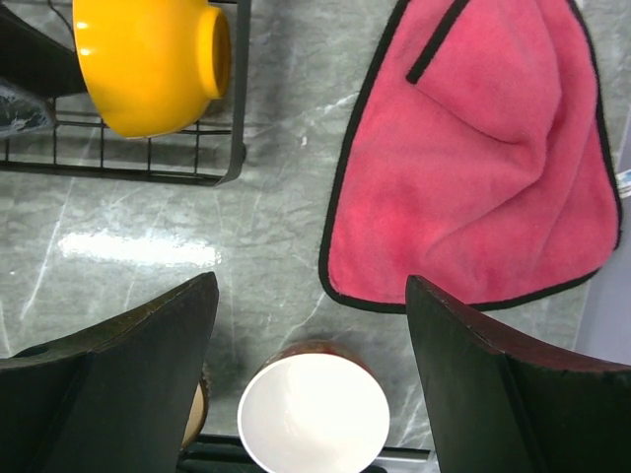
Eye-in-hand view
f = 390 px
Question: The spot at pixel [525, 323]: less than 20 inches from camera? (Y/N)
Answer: Y

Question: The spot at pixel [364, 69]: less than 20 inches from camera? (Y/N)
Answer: Y

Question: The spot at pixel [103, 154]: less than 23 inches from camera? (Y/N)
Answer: Y

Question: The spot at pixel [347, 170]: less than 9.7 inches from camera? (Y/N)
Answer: N

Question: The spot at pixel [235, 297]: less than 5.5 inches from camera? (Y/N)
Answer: N

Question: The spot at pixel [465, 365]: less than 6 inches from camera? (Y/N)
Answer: Y

